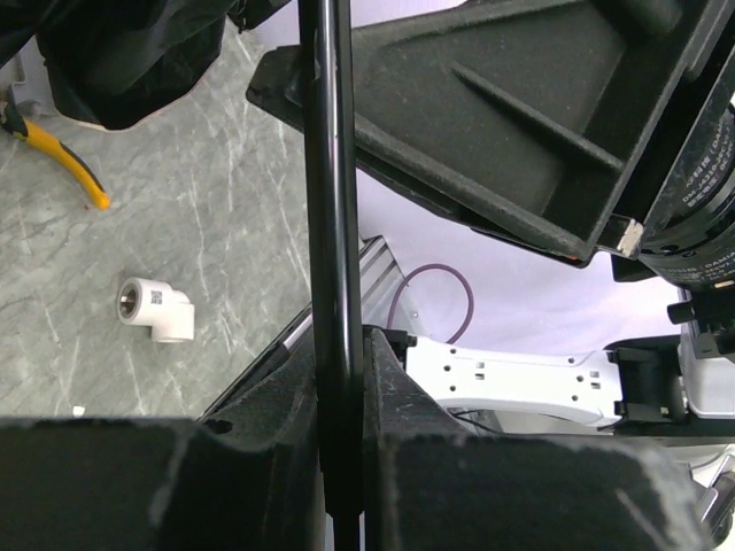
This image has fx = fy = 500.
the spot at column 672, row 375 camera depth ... 16.6 in.
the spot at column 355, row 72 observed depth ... 3.9 in.
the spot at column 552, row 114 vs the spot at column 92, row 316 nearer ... The spot at column 552, row 114.
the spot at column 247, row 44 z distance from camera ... 23.8 in.
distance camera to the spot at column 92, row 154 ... 16.4 in.
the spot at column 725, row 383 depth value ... 13.8 in.
